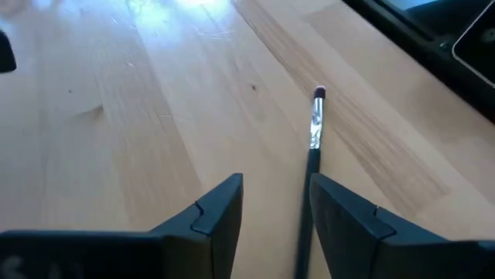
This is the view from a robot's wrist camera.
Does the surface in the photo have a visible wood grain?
Yes, the surface shows a visible wood grain.

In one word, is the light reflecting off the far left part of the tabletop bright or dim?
Bright

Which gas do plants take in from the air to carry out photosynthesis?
Plants take in carbon dioxide for photosynthesis.

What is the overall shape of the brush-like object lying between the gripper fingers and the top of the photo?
It is long, thin and straight, like a stick.

am I lined up on the spot seen at <311, 167> to within 16 millimetres
Write 1 for yes and 0 for no.
0

